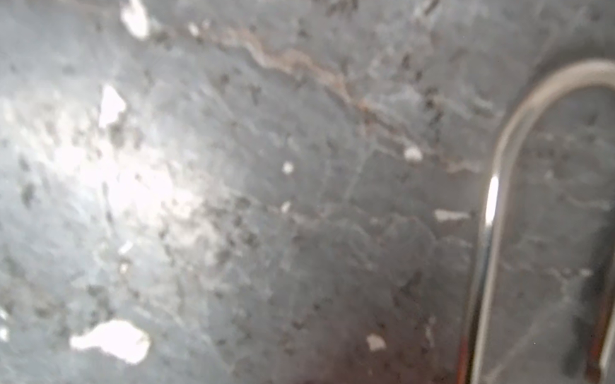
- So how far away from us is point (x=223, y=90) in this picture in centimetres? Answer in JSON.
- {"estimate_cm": 7.1}
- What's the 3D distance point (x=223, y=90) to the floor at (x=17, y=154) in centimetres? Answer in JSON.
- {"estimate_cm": 3.2}
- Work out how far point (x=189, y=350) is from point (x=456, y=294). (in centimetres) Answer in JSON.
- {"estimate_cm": 4.8}
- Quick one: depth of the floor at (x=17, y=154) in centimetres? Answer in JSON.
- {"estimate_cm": 7.7}
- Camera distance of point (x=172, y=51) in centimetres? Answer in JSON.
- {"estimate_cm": 7.0}
